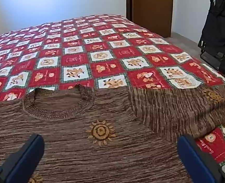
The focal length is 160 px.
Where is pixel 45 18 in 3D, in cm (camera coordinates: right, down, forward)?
(-75.8, -82.1, 155.9)

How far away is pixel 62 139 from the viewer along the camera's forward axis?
0.227 meters

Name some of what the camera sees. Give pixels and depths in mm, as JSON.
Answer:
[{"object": "red-and-white checked bedspread", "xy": [88, 58], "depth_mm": 461}]

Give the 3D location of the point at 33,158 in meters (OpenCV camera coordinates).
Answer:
(-0.049, 0.041, 0.083)

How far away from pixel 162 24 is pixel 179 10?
11.95 inches

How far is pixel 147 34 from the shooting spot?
63.2 centimetres

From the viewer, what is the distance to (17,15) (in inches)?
55.88

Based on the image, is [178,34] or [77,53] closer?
[77,53]

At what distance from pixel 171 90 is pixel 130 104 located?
0.315ft

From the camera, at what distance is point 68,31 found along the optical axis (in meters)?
0.746

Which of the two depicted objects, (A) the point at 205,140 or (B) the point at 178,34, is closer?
(A) the point at 205,140

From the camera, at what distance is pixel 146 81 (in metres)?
0.347

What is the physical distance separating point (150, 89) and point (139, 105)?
2.19 inches

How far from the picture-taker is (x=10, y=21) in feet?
4.666

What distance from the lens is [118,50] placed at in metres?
0.500

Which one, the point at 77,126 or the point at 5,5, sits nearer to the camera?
the point at 77,126

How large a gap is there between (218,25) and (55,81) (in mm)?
1501

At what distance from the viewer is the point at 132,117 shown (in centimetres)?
25.7
